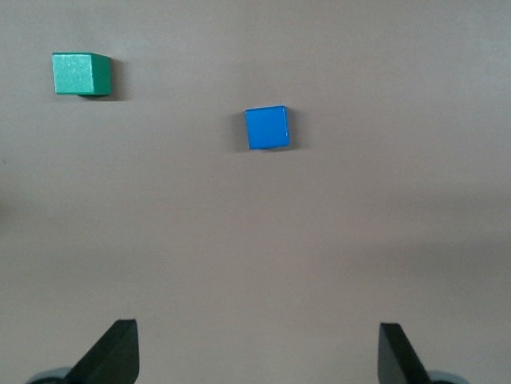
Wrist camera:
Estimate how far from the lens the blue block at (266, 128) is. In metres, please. That's 0.504 m.
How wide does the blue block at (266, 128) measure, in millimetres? My estimate is 51 mm.
